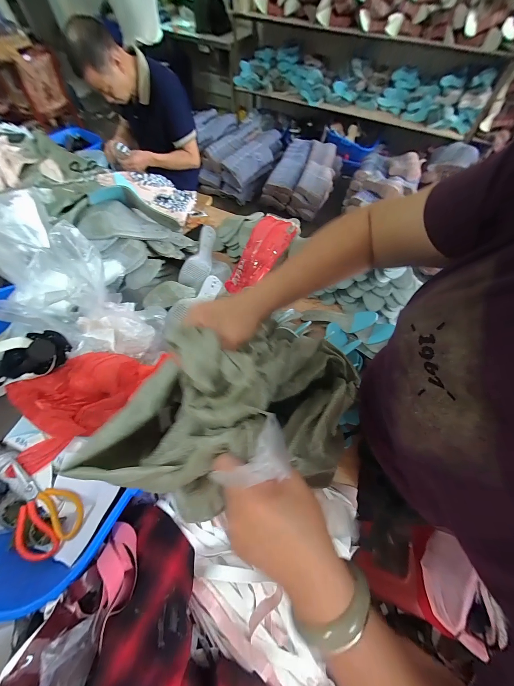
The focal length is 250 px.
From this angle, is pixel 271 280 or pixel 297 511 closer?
pixel 297 511

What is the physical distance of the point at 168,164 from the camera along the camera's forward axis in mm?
1288

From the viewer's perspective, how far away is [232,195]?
228.3 cm

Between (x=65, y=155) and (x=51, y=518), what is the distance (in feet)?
5.62

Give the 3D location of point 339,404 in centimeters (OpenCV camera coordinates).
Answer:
(11.8, 8.7, 36.1)

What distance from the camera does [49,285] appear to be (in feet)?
1.88

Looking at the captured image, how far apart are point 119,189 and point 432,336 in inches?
31.44

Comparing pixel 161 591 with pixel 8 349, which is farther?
pixel 8 349

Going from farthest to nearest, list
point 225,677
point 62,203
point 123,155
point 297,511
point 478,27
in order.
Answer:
1. point 478,27
2. point 123,155
3. point 62,203
4. point 225,677
5. point 297,511

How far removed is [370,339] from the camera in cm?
74.0

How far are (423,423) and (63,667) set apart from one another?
55.0cm

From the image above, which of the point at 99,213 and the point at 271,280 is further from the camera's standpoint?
the point at 99,213

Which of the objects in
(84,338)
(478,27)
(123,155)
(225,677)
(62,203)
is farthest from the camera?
(478,27)

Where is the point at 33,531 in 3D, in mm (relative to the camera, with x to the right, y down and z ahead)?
(-414, 349, 470)

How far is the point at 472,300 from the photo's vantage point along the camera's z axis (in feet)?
0.69

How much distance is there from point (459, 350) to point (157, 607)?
513mm

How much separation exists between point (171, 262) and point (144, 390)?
0.60 meters

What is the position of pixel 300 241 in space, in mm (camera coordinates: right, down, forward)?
(169, -394, 990)

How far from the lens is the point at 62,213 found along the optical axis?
0.69 m

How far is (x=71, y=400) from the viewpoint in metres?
0.49

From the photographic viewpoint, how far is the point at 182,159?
1.30 m

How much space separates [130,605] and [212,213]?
121.8 centimetres

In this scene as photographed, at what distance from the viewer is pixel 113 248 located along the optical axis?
67.1 cm
